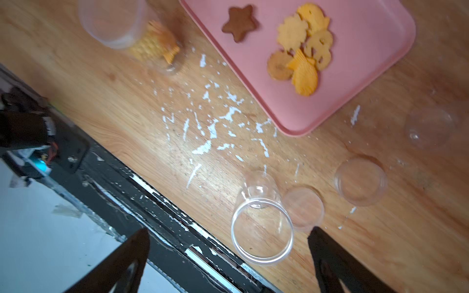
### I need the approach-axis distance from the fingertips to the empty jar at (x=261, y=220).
13.6 cm

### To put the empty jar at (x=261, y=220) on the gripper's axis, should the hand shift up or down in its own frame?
Down

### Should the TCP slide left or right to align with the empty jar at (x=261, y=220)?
Right

